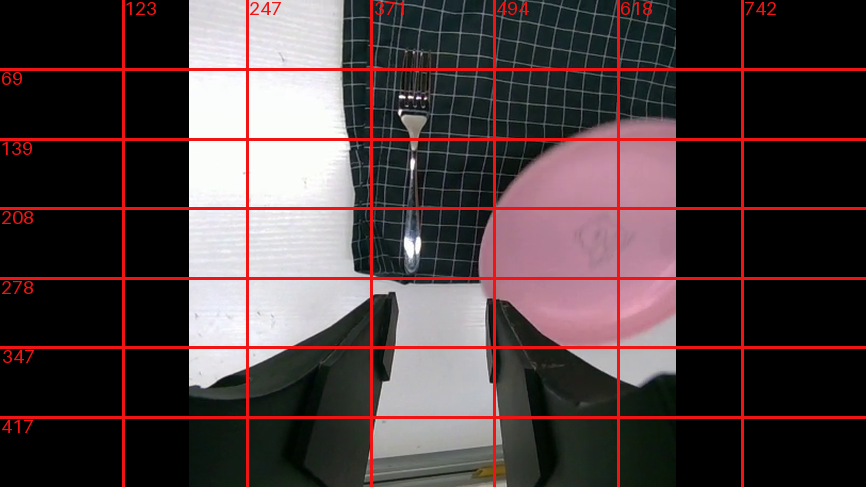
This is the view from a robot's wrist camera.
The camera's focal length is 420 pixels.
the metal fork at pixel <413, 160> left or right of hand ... left
